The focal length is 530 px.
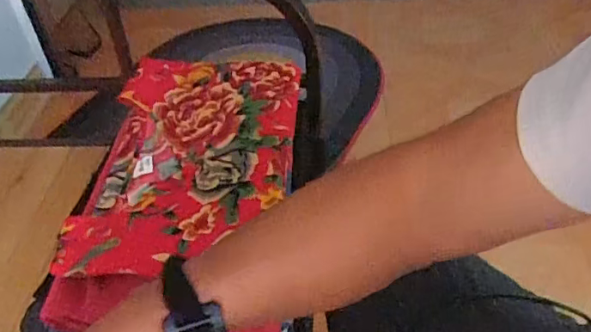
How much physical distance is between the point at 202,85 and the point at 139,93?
0.245ft

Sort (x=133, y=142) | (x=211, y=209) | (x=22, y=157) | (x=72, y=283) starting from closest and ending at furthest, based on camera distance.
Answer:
(x=72, y=283) < (x=211, y=209) < (x=133, y=142) < (x=22, y=157)

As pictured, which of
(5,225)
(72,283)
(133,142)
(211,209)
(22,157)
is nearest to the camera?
(72,283)

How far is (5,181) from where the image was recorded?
0.730 meters

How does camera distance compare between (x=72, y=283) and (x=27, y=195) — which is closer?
(x=72, y=283)

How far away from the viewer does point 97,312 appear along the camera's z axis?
1.512 ft

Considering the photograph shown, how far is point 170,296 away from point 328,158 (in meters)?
0.446

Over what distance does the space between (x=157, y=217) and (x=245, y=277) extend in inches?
7.91

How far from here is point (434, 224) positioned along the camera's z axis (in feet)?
1.100

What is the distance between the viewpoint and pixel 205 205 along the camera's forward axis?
529 mm

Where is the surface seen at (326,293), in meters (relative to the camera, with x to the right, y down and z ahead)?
(0.021, 0.087, 0.360)

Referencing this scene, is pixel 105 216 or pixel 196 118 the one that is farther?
pixel 196 118

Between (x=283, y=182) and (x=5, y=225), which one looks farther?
(x=5, y=225)

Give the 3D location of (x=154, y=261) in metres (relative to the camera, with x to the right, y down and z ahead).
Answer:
(-0.126, 0.085, 0.471)

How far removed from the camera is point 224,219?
20.22 inches

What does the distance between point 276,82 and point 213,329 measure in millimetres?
347

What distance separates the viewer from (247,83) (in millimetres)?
621

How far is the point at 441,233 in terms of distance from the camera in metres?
0.337

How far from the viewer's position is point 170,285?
34.6 centimetres

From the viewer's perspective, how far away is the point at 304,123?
0.725 metres

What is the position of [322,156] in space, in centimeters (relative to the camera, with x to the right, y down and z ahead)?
(3.8, -1.3, 75.3)

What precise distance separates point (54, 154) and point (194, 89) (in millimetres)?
262

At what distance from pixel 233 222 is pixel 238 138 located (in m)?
0.107
